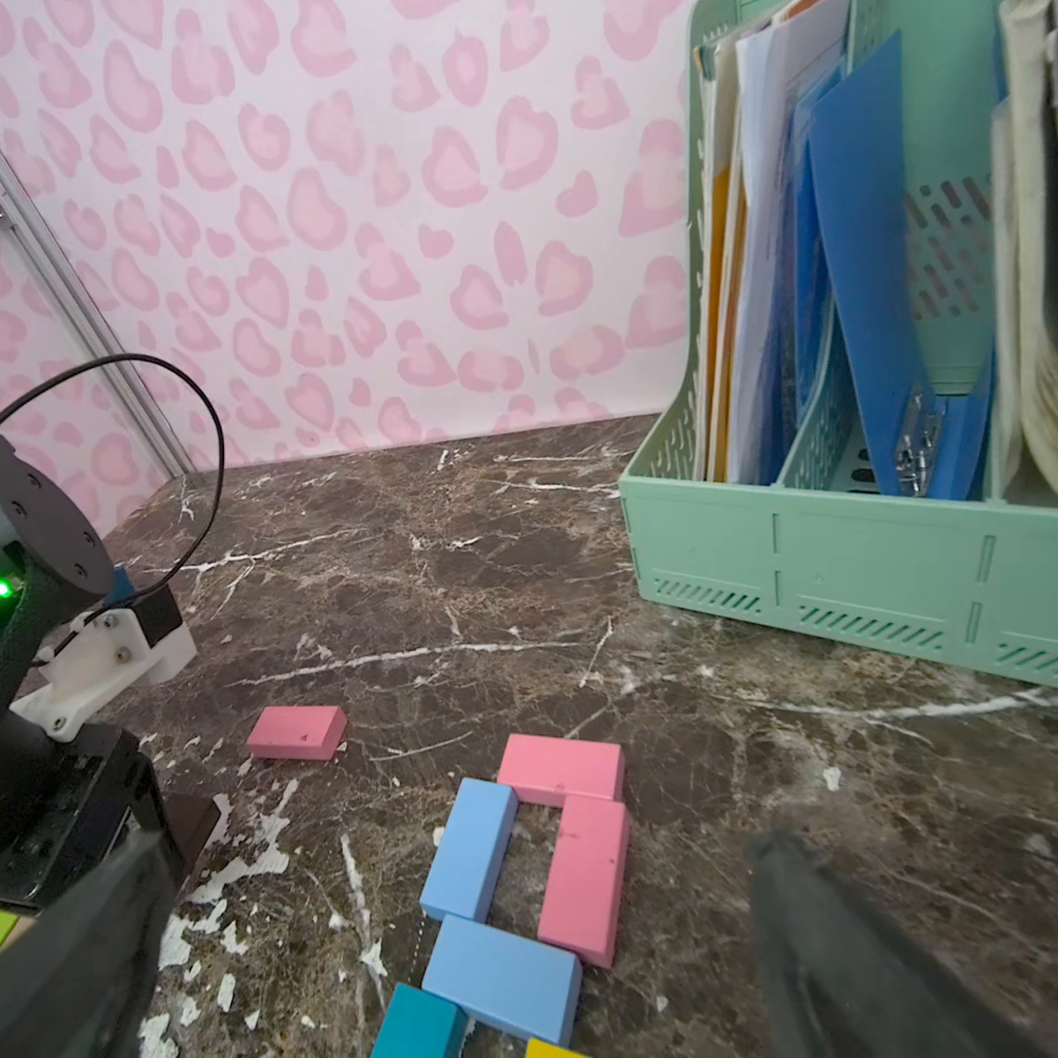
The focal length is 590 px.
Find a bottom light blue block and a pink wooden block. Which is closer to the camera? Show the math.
Bottom light blue block: at (510, 979), depth ≈ 23.9 cm
Pink wooden block: at (298, 733), depth ≈ 38.2 cm
Compare the depths: 23.9 < 38.2
Closer: bottom light blue block
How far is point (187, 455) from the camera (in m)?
0.920
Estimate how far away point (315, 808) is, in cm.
35.2
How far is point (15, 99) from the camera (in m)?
0.664
